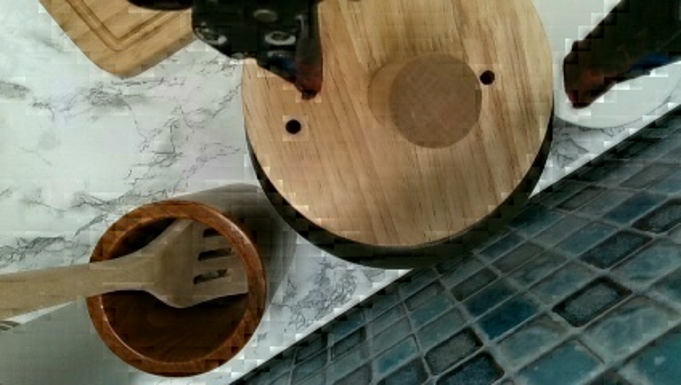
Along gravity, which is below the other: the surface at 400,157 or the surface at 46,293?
the surface at 400,157
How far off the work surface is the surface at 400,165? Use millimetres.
159 mm
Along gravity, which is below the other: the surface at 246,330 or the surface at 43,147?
the surface at 43,147
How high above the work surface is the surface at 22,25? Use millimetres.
0 mm
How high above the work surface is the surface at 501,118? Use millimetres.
159 mm
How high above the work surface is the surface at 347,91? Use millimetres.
163 mm
